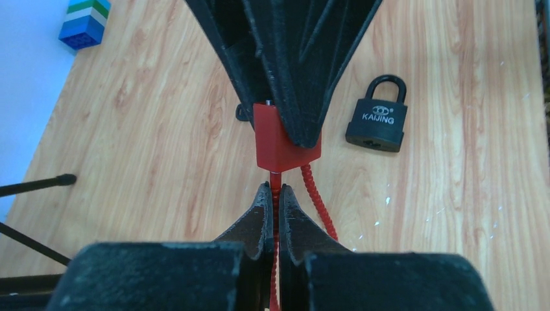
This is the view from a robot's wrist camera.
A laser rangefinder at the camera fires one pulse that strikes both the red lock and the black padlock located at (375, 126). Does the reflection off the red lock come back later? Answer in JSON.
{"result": "no"}
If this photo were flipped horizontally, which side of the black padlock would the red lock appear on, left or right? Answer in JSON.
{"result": "right"}
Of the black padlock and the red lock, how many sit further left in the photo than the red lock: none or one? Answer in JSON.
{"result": "none"}
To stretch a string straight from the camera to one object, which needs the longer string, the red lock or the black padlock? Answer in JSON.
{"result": "the black padlock"}
